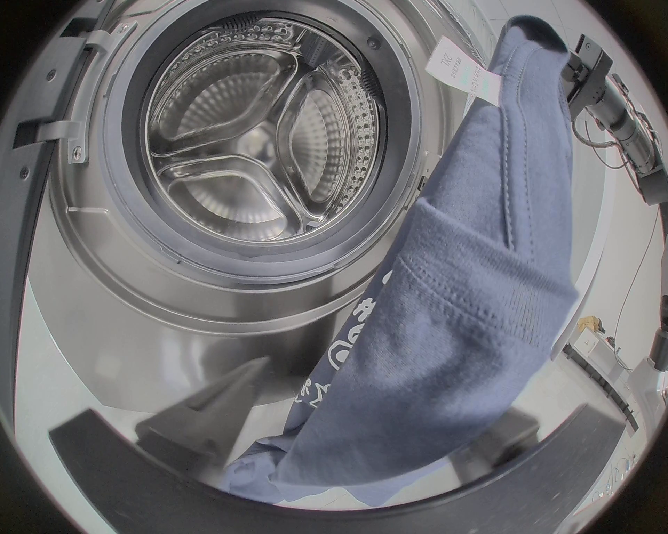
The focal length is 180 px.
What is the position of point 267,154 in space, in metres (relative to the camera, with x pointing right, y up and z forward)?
(-0.150, 0.250, 0.350)

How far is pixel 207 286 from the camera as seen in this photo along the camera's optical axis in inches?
5.94

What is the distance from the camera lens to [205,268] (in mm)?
145

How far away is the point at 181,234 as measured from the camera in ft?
0.441

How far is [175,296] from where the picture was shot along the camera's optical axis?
0.449ft

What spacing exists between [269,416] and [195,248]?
13.68 inches

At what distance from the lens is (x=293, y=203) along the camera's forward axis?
44.7 cm

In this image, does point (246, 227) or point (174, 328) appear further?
point (246, 227)

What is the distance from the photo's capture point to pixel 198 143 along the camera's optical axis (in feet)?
0.900

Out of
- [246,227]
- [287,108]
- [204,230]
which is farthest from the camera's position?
[246,227]

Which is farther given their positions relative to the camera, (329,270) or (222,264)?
(329,270)

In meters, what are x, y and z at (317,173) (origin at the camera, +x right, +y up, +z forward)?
(-0.044, 0.246, 0.448)

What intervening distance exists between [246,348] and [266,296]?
0.272 ft

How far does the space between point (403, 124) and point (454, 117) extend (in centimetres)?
10.3

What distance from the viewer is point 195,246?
0.138m

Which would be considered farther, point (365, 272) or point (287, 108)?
point (287, 108)

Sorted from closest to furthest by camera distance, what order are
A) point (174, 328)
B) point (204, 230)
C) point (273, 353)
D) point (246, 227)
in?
point (174, 328) < point (204, 230) < point (273, 353) < point (246, 227)

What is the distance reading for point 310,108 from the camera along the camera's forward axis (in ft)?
1.159

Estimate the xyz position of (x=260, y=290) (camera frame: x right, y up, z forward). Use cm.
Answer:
(-7.8, -2.6, 18.2)

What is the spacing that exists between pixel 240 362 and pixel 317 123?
0.524 metres

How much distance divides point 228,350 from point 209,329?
45 millimetres

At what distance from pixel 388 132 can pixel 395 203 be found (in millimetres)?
108

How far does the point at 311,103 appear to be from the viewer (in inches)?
13.69
